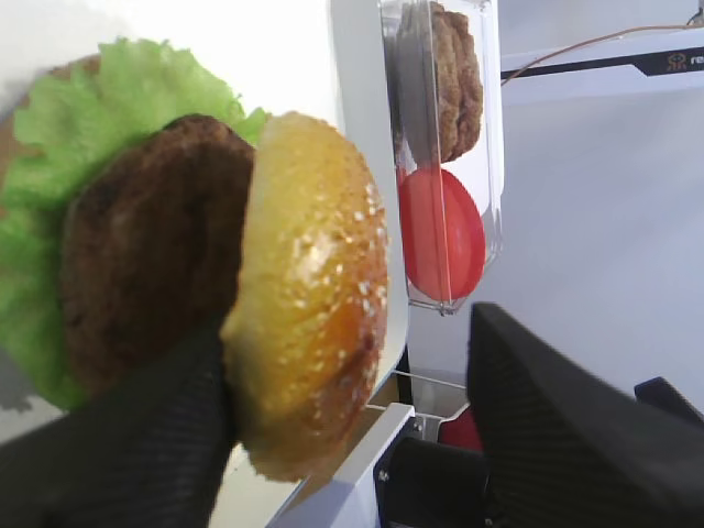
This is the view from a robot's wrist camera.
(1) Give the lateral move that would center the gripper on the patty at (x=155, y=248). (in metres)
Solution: Estimate: 0.050m left.
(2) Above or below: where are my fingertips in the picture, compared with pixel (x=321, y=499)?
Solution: In the picture, the fingertips are above pixel (x=321, y=499).
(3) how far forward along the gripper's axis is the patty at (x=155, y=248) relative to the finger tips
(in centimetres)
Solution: About 2.2cm, forward only.
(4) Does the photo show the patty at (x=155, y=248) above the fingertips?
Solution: Yes.
